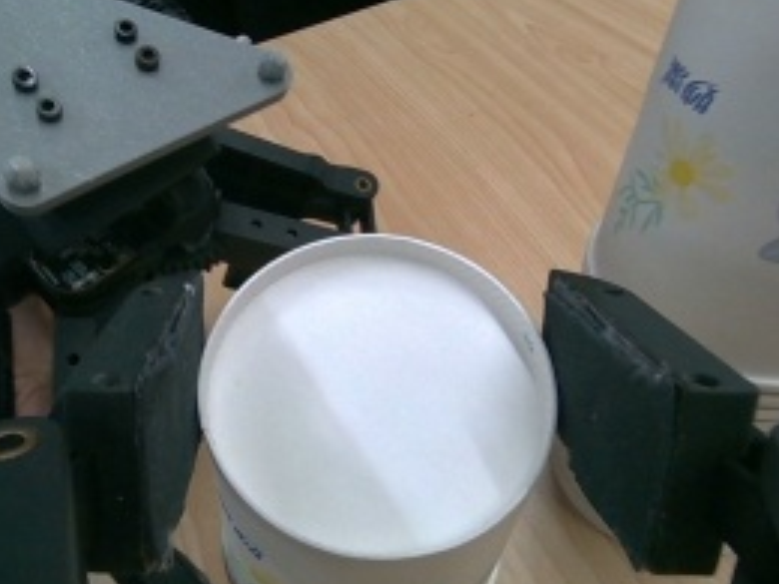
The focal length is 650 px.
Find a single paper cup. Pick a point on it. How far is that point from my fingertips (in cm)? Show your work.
Where the fingertips would meet: pixel (367, 318), depth ≈ 11.2 cm
Single paper cup: pixel (373, 438), depth ≈ 8.6 cm
Ahead = object depth - fingertip depth = 8.6 - 11.2 = -2.6 cm
Right of the fingertips ≈ -0.1 cm
Down from the fingertips ≈ 1.4 cm
Straight-line distance = sqrt(ahead^2 + right^2 + down^2) = sqrt((-2.6)^2 + (-0.1)^2 + 1.4^2) = 3.0 cm
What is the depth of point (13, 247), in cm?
15.9
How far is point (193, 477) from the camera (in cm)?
26.0
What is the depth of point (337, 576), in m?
0.08
